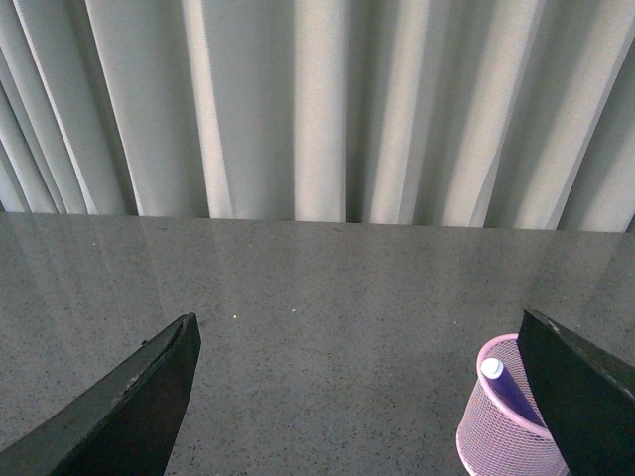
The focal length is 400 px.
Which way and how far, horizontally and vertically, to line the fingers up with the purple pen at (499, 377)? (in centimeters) right: 11.4 cm; down: 14.1 cm
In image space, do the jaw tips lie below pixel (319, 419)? no
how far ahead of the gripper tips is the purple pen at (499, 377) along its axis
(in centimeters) 10.7 cm
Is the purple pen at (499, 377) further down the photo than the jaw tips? yes
